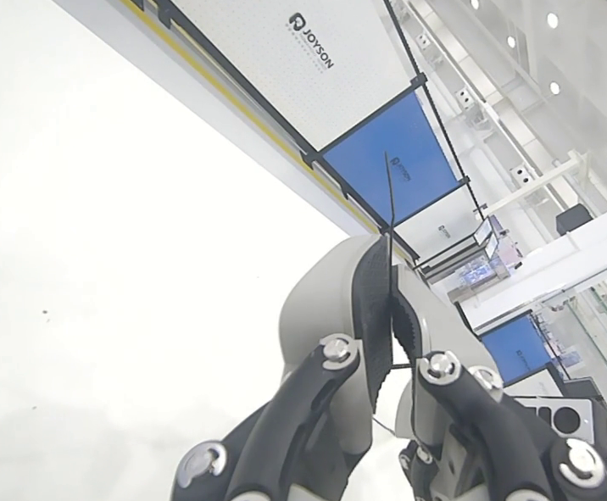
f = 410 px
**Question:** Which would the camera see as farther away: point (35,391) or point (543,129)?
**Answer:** point (543,129)

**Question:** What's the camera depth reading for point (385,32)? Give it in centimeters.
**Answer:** 203

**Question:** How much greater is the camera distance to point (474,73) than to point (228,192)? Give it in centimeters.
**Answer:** 506

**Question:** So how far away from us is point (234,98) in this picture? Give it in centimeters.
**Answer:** 221

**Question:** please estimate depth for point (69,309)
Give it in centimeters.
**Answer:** 24

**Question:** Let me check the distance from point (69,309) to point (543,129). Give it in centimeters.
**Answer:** 609

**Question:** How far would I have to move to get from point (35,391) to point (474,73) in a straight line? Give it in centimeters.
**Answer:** 657

